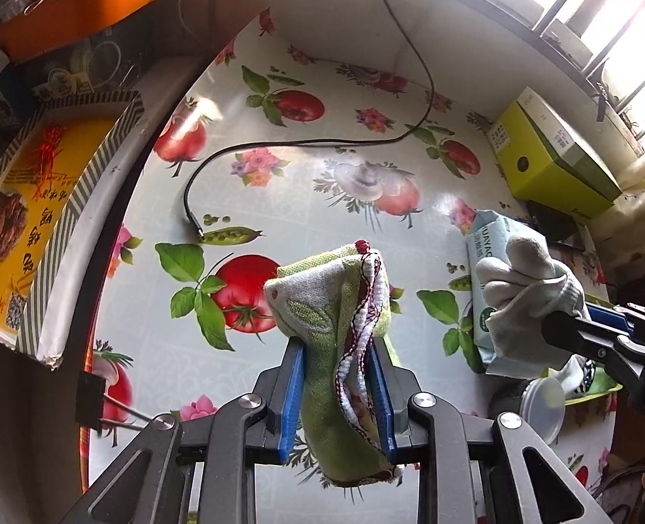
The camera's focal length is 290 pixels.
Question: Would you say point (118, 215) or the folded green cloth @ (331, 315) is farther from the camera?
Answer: point (118, 215)

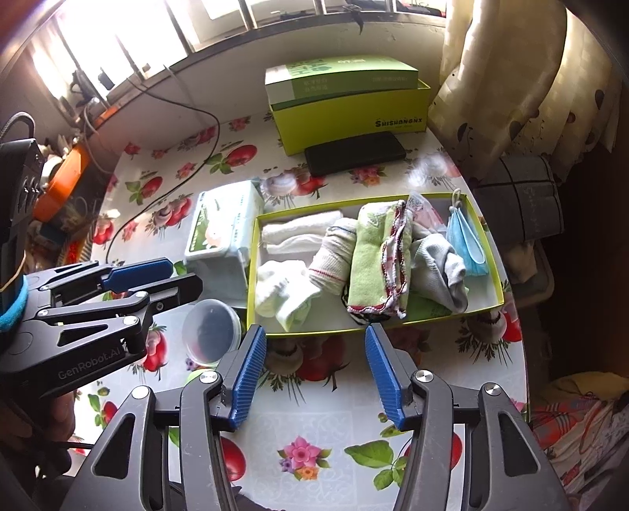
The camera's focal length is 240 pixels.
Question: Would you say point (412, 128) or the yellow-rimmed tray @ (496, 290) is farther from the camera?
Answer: point (412, 128)

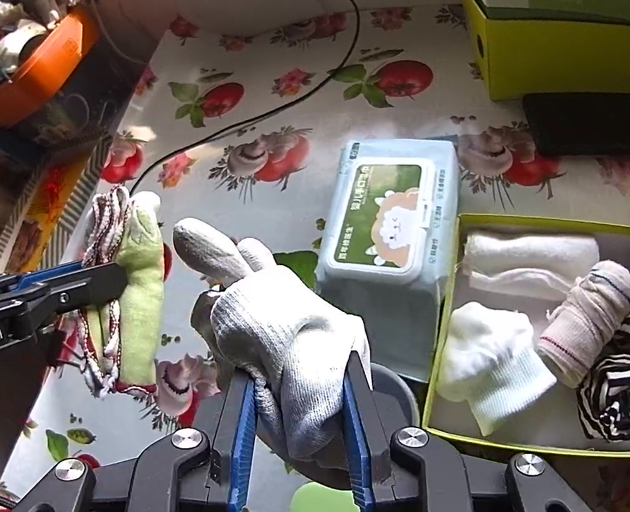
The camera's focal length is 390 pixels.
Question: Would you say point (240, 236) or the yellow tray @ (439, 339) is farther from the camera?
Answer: point (240, 236)

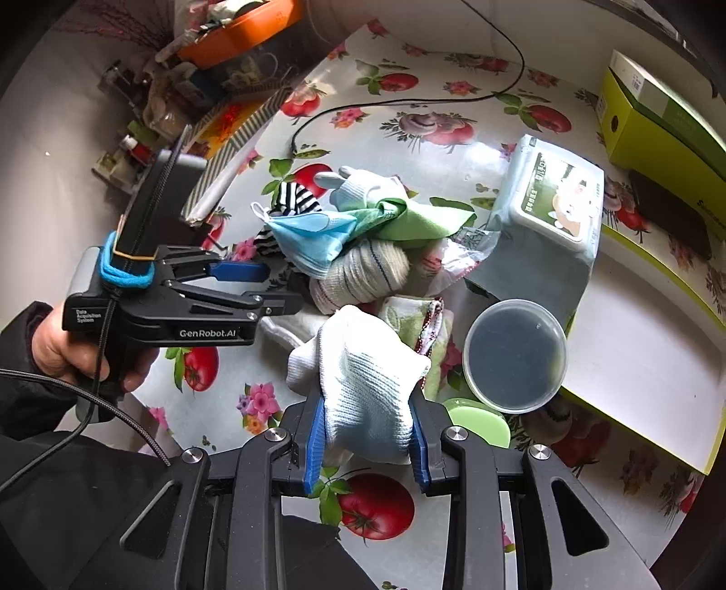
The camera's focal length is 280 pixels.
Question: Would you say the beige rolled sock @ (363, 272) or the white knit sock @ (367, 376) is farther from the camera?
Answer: beige rolled sock

